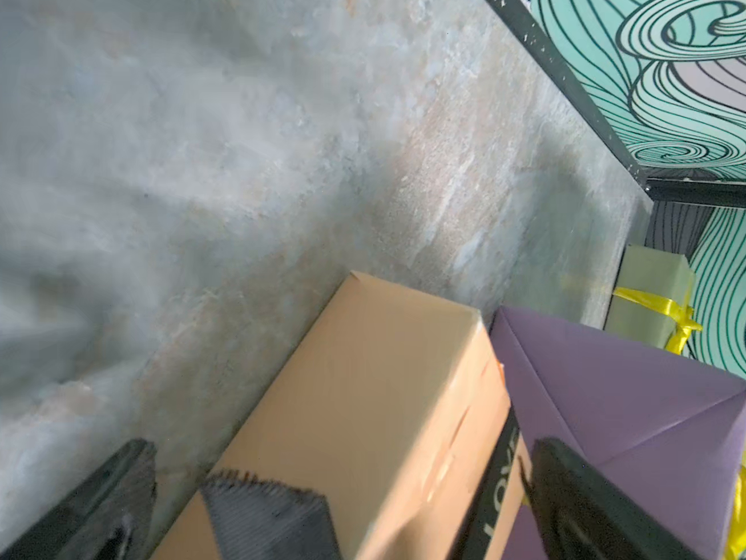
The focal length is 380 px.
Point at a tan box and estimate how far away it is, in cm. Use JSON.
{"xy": [374, 423], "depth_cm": 11.1}
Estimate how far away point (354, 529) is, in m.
0.095
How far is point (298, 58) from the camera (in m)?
0.135
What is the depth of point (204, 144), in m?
0.116
